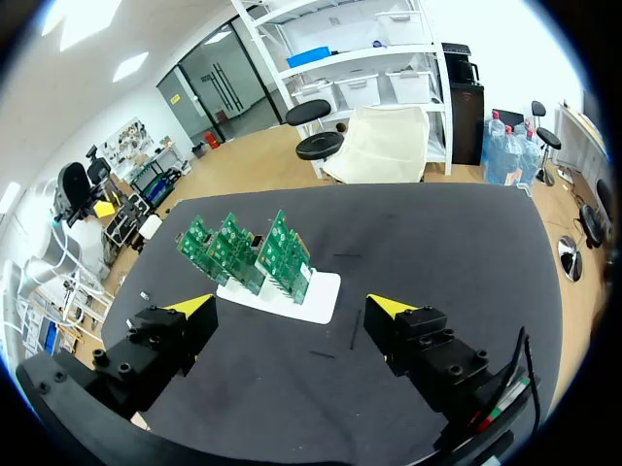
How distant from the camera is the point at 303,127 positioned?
58.25 inches

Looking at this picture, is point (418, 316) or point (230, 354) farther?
point (230, 354)

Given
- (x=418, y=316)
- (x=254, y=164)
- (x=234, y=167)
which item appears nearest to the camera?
(x=418, y=316)

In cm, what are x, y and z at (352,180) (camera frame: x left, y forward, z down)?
(-29.6, 107.7, -25.4)

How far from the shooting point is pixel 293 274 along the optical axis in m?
0.244

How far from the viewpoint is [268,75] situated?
2665 millimetres

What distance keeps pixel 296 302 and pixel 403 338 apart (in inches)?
8.13

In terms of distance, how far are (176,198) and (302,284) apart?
340.0 centimetres

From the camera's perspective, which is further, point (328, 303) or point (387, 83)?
point (387, 83)

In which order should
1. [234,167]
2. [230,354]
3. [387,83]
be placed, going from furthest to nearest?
[234,167]
[387,83]
[230,354]

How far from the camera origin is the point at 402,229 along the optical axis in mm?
311

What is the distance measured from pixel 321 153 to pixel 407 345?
1135mm

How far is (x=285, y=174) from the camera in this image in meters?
2.081

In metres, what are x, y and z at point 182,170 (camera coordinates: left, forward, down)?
(2.363, 3.609, -1.148)

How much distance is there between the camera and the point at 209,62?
261.4 cm

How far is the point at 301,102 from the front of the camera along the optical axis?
4.128 ft

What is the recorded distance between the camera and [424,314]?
0.249 feet

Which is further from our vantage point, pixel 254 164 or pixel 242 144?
pixel 242 144

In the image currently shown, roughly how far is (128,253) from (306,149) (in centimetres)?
289.2

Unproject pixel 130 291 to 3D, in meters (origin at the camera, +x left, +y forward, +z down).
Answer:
(0.563, 0.493, 0.220)

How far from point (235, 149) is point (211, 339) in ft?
11.740

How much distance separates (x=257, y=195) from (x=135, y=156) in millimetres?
4148

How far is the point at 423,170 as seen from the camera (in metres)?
0.763
